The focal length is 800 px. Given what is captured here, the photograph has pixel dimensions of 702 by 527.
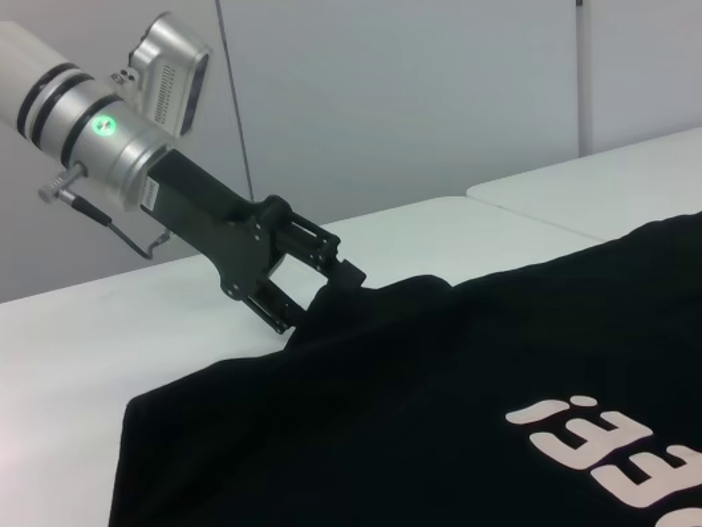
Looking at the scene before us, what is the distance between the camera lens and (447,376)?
1.520 ft

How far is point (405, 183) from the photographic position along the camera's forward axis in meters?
0.89

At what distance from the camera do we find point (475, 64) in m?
0.88

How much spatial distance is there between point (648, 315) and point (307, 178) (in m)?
0.42

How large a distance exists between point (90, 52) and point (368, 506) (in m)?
0.52

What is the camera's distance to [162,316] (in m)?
0.64

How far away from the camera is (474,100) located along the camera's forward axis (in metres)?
0.89

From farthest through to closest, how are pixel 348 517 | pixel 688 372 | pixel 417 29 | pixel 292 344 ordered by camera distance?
pixel 417 29 > pixel 292 344 > pixel 688 372 > pixel 348 517

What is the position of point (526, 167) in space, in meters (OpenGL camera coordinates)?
(0.207, 0.113, -0.946)

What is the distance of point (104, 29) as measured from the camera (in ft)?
2.37

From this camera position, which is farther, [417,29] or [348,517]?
[417,29]

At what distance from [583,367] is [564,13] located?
22.37 inches

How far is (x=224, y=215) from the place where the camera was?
0.51 meters

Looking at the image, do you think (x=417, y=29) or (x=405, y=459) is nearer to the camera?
(x=405, y=459)

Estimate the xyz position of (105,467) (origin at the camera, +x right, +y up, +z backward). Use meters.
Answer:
(-0.131, -0.109, -0.434)

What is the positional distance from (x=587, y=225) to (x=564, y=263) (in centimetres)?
11.2

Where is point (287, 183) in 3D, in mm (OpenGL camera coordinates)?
(-66, 83, -834)

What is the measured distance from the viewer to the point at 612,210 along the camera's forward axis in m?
0.74

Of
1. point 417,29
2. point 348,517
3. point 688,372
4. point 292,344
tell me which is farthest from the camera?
point 417,29

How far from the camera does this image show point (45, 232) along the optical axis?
0.80m

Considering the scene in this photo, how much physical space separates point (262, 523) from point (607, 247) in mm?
393

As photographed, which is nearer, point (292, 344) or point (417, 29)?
point (292, 344)

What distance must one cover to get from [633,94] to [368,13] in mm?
366
